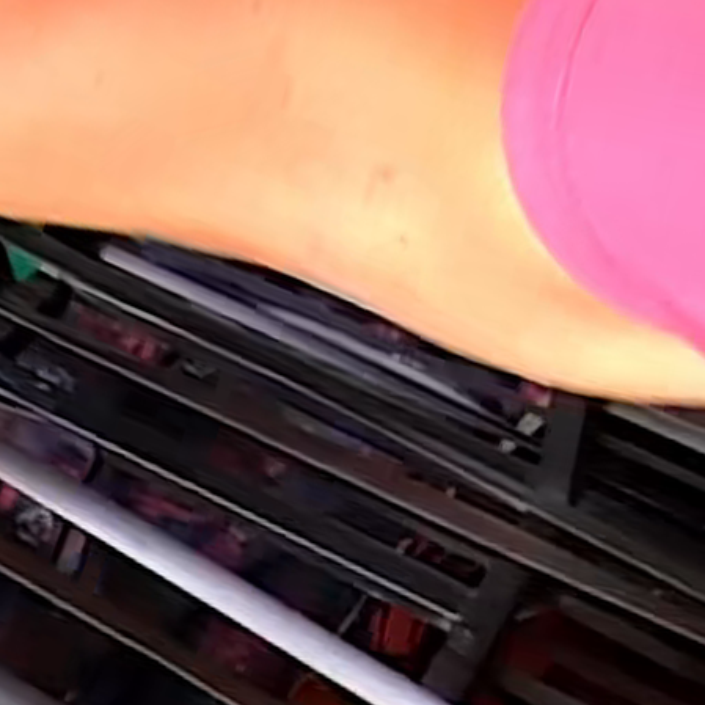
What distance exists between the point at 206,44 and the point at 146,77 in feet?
0.05

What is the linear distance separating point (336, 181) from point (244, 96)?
0.03m

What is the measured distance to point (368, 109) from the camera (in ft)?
0.79

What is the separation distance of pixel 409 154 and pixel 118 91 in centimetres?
6.6

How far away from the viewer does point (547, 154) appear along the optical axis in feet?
0.66

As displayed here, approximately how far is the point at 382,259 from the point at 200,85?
5.2 centimetres

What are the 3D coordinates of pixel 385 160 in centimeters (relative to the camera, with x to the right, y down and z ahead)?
(0.7, -3.8, 24.6)

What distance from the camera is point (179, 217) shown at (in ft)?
0.95

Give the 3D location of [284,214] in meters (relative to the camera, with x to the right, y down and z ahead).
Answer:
(-0.014, -0.031, 0.274)

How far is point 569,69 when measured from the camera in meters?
0.20

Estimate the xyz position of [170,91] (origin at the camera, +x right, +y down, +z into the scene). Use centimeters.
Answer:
(-3.7, -5.4, 25.9)

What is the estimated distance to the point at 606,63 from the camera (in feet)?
0.63

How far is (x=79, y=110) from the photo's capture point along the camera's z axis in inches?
10.58

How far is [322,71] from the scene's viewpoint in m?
0.24

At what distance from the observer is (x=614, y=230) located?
0.20 m

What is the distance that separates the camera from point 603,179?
19.5 cm
